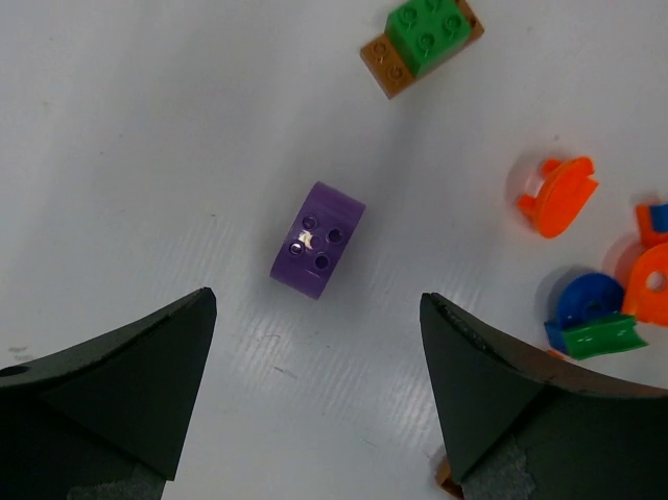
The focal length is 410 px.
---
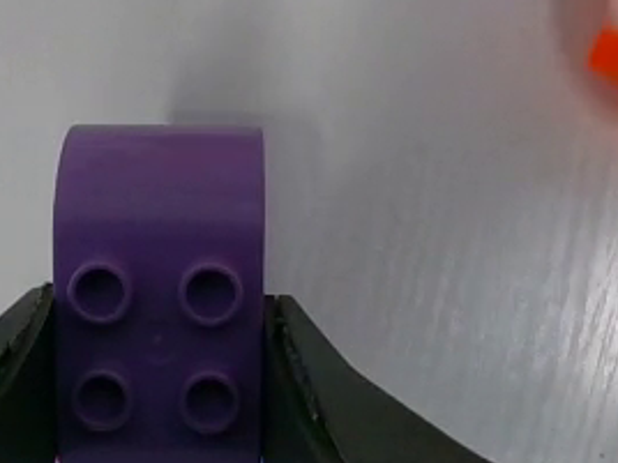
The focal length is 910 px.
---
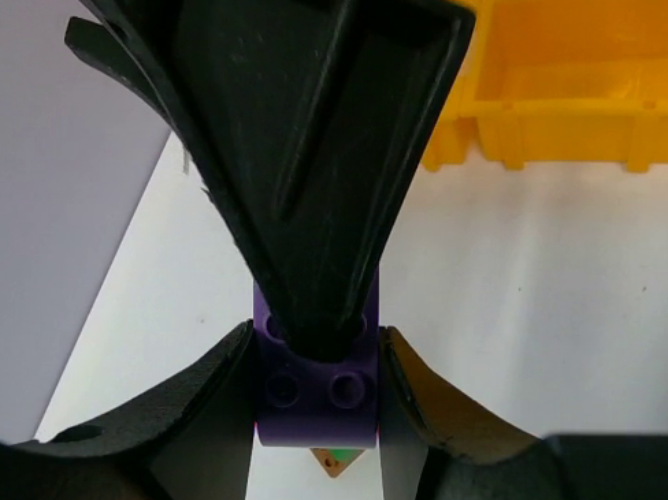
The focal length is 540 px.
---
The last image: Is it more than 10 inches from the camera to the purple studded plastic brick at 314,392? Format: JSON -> {"answer": false}
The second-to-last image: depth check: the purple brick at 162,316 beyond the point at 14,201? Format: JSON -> {"answer": false}
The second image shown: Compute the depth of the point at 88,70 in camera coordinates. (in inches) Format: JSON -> {"answer_in": 7.7}
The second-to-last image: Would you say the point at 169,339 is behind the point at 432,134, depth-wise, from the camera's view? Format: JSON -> {"answer": false}
